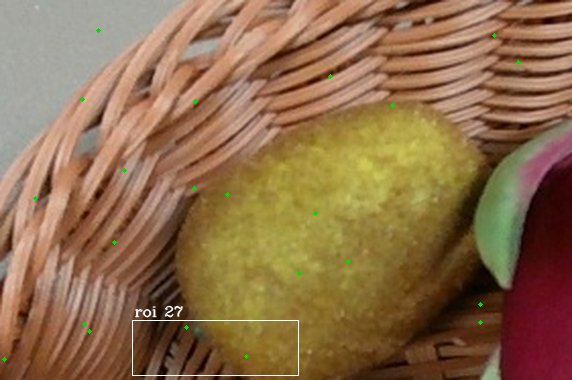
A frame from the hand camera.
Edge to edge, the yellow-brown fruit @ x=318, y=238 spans 2.6 inches.
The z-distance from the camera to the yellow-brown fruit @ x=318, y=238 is 5.7 inches.
